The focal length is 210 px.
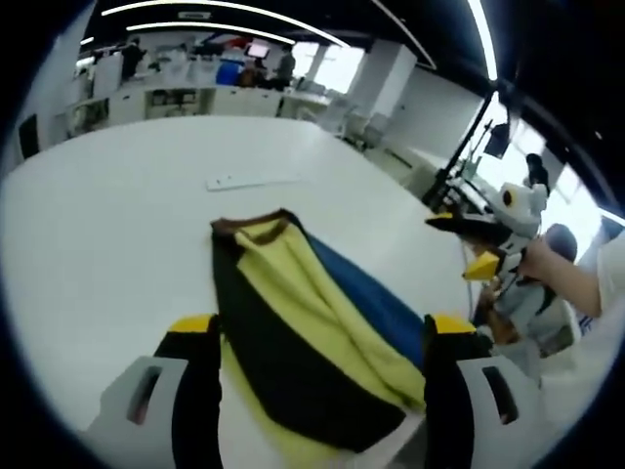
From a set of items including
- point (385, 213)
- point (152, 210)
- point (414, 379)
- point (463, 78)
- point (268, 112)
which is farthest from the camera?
point (463, 78)

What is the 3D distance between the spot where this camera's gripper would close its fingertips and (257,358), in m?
0.140

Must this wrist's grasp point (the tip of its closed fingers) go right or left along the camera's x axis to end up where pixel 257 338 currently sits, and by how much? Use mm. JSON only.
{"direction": "left", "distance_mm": 73}

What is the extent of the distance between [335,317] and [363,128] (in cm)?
360.9

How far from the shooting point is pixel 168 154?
0.430 metres

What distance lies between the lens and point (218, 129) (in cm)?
64.6

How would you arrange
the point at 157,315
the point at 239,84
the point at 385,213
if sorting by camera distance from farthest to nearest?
the point at 239,84
the point at 385,213
the point at 157,315

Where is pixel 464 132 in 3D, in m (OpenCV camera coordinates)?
(3.118, -2.111, 3.343)

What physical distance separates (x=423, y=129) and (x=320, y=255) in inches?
195.48

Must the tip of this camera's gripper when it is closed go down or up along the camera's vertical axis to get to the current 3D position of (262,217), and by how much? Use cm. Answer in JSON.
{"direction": "up", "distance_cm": 7.3}

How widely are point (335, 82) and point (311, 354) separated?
6.710 m

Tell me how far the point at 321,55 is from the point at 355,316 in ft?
25.020

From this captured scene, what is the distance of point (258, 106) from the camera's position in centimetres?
196.9

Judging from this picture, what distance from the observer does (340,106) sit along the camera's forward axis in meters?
2.217

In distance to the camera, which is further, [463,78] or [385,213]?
[463,78]

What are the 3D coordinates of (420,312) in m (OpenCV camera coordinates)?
(0.192, 0.160, 0.346)

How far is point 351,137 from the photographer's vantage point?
11.101 feet

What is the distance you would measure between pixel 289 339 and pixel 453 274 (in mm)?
481

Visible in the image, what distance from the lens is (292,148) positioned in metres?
0.714

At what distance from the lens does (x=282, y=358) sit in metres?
0.209

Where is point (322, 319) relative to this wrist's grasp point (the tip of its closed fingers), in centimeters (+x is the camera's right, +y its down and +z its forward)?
(0.5, 7.5, 14.6)

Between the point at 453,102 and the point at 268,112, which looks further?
the point at 453,102

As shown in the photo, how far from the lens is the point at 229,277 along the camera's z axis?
25.9cm

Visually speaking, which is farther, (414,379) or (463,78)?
(463,78)

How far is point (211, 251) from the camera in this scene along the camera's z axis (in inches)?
11.44

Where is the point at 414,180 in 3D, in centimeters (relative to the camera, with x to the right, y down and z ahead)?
(110.6, -58.2, 223.1)

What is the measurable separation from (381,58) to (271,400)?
4.802 metres
